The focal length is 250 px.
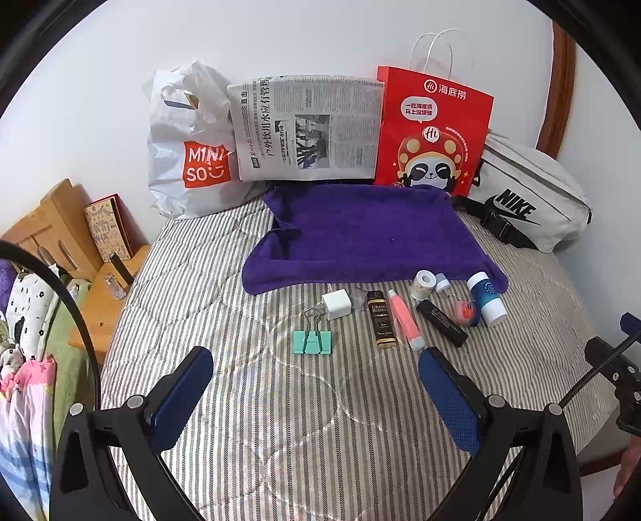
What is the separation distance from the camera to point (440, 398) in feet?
0.28

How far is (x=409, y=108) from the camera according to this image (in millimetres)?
341

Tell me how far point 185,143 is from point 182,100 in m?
0.10

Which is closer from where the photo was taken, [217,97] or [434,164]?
[217,97]

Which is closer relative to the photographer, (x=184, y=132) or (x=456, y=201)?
(x=184, y=132)

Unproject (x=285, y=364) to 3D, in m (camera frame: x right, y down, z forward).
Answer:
(-0.034, 0.096, 0.258)

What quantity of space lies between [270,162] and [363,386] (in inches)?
13.76

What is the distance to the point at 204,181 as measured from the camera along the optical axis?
0.37 meters

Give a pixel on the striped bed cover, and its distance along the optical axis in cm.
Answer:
(280, 421), 21.5 cm

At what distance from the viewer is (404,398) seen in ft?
0.75

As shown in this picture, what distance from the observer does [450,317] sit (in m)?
0.29

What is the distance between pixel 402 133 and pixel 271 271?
0.34 m

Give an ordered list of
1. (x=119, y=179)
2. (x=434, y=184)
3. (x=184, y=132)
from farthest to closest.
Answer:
(x=119, y=179)
(x=434, y=184)
(x=184, y=132)

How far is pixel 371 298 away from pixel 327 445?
0.18m

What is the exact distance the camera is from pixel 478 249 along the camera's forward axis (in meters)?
0.33

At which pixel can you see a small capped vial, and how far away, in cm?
(442,283), 30.7 cm

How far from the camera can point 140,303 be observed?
30.8 cm

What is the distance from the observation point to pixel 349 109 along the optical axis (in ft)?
1.16

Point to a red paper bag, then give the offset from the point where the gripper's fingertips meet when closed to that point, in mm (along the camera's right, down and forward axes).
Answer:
[434,132], offset (226, -311, 240)

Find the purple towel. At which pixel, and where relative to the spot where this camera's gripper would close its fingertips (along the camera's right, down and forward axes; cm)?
(368,233), offset (8.7, -10.9, 26.7)

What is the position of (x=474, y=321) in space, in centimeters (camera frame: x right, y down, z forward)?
(20.9, 5.8, 27.2)
